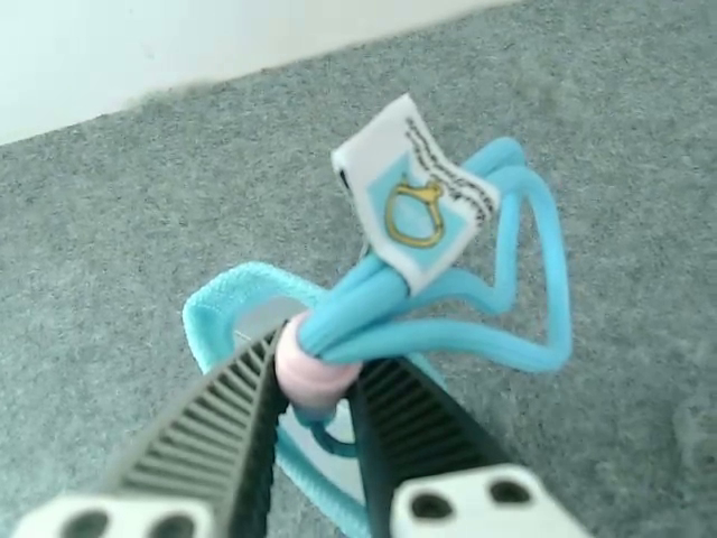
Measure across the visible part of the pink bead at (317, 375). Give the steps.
Physical size ≈ 1.8 cm
Edge pixels: (280, 337), (340, 398)
Size in the image = √((340 − 280)² + (398 − 337)²) = 86 px
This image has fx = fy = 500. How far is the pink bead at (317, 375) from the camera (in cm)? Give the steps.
Distance from the camera = focal length × physical size ÷ size in the image = 500 × 1.8 ÷ 86 = 10.5 cm
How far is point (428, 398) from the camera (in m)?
0.098
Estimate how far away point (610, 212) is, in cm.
30.2
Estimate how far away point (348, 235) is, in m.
0.304
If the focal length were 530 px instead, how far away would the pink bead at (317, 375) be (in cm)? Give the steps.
Distance from the camera = focal length × physical size ÷ size in the image = 530 × 1.8 ÷ 86 = 11.1 cm
